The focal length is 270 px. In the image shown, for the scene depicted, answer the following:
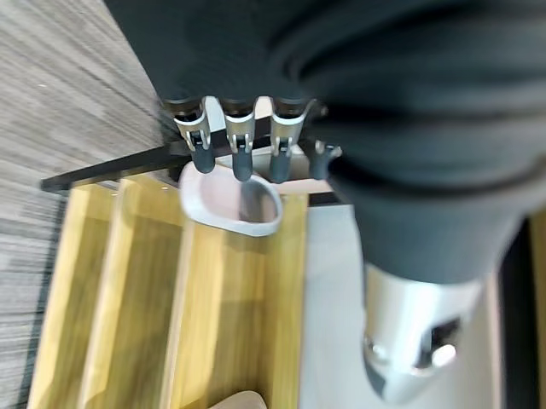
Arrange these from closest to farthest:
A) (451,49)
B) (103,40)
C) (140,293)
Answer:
1. (451,49)
2. (140,293)
3. (103,40)

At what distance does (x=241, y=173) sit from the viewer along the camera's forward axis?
181 mm

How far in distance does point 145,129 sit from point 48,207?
0.333 m

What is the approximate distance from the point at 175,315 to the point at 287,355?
229 mm

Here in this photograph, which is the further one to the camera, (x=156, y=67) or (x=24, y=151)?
(x=24, y=151)

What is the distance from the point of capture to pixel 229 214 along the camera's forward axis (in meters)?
0.373

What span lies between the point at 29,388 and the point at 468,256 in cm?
81.0

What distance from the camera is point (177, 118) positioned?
12.6 centimetres

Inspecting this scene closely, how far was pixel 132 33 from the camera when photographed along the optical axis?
0.203ft

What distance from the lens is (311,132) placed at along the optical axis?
0.068 meters

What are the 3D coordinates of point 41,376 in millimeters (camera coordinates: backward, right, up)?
(-480, -431, -281)

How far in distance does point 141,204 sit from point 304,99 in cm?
44.9

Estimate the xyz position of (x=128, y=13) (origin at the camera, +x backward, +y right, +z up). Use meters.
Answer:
(-0.057, -0.032, 0.045)

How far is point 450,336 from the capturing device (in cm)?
6.5

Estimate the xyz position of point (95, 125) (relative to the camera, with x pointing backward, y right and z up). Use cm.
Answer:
(-66.6, -45.6, 24.1)

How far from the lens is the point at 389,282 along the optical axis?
0.064 meters

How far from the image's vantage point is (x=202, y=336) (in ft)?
1.179

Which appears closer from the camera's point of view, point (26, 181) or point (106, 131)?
point (26, 181)

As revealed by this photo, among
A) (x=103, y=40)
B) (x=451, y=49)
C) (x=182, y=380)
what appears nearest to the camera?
(x=451, y=49)

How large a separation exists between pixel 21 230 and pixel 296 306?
574mm

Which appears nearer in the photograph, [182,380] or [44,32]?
[182,380]

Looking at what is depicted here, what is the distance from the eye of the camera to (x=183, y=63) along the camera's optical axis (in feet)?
0.230

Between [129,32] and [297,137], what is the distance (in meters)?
0.091
